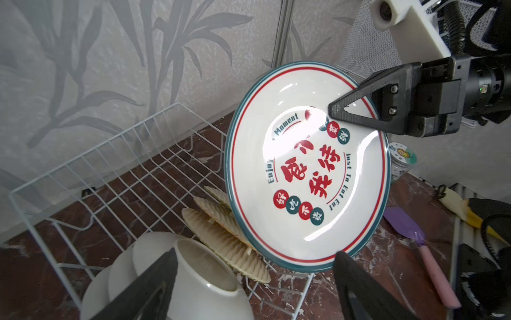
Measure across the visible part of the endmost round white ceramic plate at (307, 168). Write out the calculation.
Physical size ≈ 19.8 cm
Edge pixels: (259, 81), (353, 254)
Size in pixels = sqrt((353 - 259)^2 + (254 - 81)^2) = 197 px
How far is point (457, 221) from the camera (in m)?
0.48
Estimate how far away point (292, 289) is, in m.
0.35
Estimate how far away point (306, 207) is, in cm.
19.8
